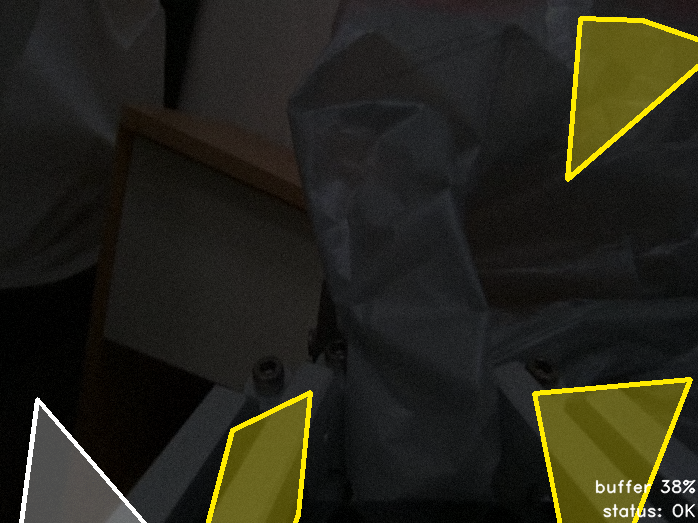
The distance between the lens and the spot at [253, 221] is 312 mm.
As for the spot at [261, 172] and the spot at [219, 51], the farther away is the spot at [219, 51].
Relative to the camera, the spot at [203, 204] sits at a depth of 309 mm.
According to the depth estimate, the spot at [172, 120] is 310 mm from the camera.
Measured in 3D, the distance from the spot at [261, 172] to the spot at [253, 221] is 39 mm.
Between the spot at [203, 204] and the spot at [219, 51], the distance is 368 mm.
